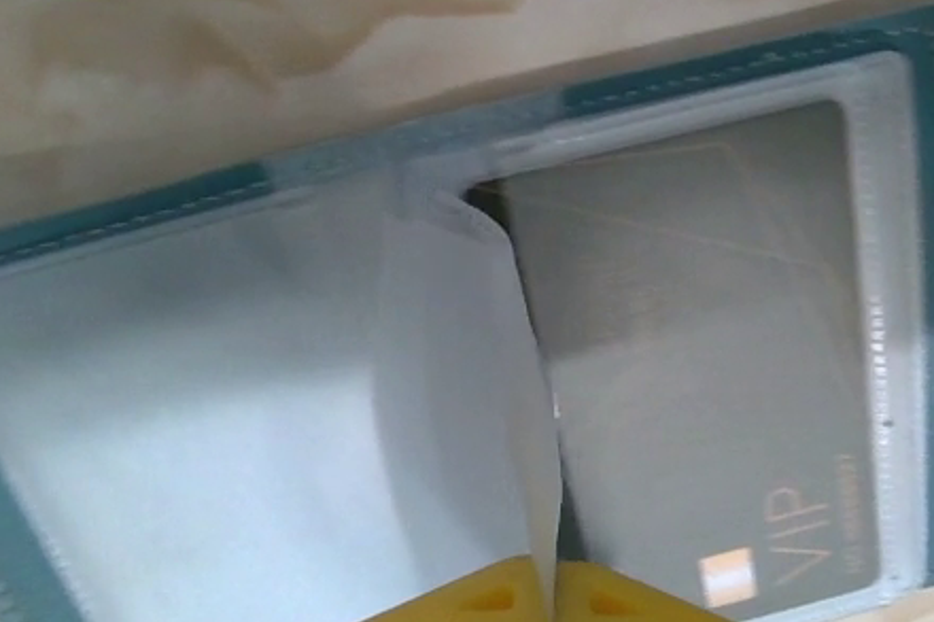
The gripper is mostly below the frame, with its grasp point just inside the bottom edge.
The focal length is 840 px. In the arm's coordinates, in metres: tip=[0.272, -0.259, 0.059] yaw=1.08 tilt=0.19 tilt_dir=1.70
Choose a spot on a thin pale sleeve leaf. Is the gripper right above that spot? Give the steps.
Thin pale sleeve leaf: at (465, 376)
Spot straight below the gripper: (515, 438)
Error right in the image: about -0.007 m
Error up in the image: about 0.009 m
Image right, in the arm's axes = (cos(yaw), sin(yaw)) = (cos(1.08), sin(1.08)) = (0.471, 0.882)
Image up, in the arm's axes = (-sin(yaw), cos(yaw)) = (-0.882, 0.471)
Move = error right * image right + error up * image up = -0.007 * (0.471, 0.882) + 0.009 * (-0.882, 0.471) = (-0.011, -0.002) m
Target = tip + move = (0.272, -0.259) + (-0.011, -0.002) = (0.261, -0.261) m
Distance to move = sqrt((-0.011)^2 + (-0.002)^2) = 0.011 m
Lined up (within 0.02 m)? 0.011 < 0.02, so yes
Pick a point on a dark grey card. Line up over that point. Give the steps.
Dark grey card: at (710, 357)
Spot straight below the gripper: (515, 438)
Error right in the image: about 0.031 m
Error up in the image: about 0.012 m
Image right, in the arm's axes = (cos(yaw), sin(yaw)) = (cos(1.08), sin(1.08)) = (0.471, 0.882)
Image up, in the arm's axes = (-sin(yaw), cos(yaw)) = (-0.882, 0.471)
Move = error right * image right + error up * image up = 0.031 * (0.471, 0.882) + 0.012 * (-0.882, 0.471) = (0.004, 0.033) m
Target = tip + move = (0.272, -0.259) + (0.004, 0.033) = (0.276, -0.226) m
Distance to move = sqrt(0.004^2 + 0.033^2) = 0.033 m
Lined up already (within 0.02 m)? 0.033 >= 0.02, so no
